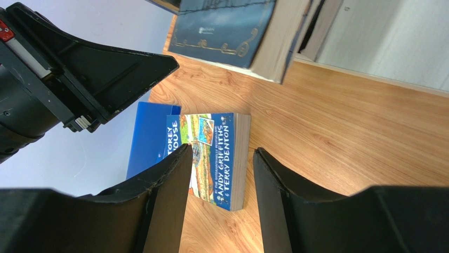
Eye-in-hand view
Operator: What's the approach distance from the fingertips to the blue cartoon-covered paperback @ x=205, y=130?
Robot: Estimated 133 mm.
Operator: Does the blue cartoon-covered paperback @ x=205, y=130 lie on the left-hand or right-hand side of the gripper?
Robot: Left!
